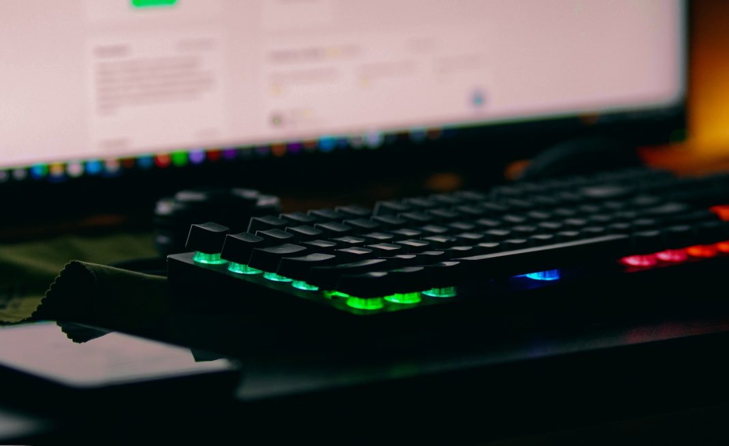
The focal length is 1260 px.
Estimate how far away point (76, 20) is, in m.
0.765
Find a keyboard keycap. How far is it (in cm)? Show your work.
Location: (547, 256)
Edges: (454, 259), (631, 245)
Size in pixels = √((631 − 454)² + (259 − 245)²) = 178 px
Physical size ≈ 8.9 cm
Depth = focal length × physical size / size in pixels = 1260 × 8.9 / 178 = 63.0 cm
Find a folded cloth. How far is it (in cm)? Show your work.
Location: (106, 297)
Edges: (46, 294), (167, 301)
Size in pixels = √((167 − 46)² + (301 − 294)²) = 121 px
Physical size ≈ 5.9 cm
Depth = focal length × physical size / size in pixels = 1260 × 5.9 / 121 = 61.4 cm
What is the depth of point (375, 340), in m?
0.575
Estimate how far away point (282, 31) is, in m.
0.835
